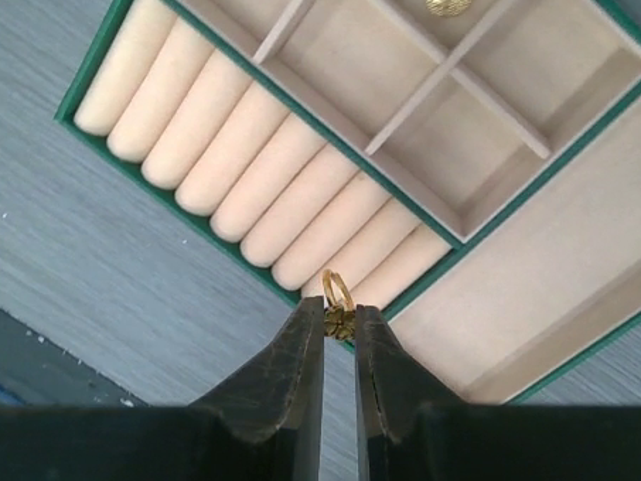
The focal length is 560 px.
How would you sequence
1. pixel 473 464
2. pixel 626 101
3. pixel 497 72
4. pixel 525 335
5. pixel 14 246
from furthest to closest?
1. pixel 14 246
2. pixel 525 335
3. pixel 497 72
4. pixel 626 101
5. pixel 473 464

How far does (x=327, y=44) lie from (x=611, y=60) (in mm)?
95

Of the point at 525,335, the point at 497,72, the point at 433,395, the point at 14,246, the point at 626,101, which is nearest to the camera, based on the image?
the point at 433,395

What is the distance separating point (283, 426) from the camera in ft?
0.22

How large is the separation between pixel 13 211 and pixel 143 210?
0.07 m

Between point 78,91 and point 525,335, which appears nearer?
point 78,91

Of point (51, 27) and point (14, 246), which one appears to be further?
point (14, 246)

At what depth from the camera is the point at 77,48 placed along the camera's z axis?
0.23m

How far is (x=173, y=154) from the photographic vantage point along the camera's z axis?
0.21 m

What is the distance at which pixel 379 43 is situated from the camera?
191 millimetres

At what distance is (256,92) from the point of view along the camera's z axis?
19.6cm

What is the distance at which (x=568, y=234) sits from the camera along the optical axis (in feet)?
0.68

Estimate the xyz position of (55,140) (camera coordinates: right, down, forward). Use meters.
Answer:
(-0.115, -0.044, 0.248)

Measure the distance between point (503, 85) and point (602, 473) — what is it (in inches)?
6.97

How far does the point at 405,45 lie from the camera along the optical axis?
0.19 metres

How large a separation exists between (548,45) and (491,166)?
4.5 centimetres

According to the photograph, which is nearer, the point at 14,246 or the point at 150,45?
the point at 150,45

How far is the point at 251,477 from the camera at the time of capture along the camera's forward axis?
49 mm

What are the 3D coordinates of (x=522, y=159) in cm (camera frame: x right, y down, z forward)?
(7.2, -2.9, 19.5)

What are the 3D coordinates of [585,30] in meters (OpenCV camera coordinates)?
(0.086, -0.068, 0.175)

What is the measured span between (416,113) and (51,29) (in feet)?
0.49

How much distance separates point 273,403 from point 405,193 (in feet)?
0.42

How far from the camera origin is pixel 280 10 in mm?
195
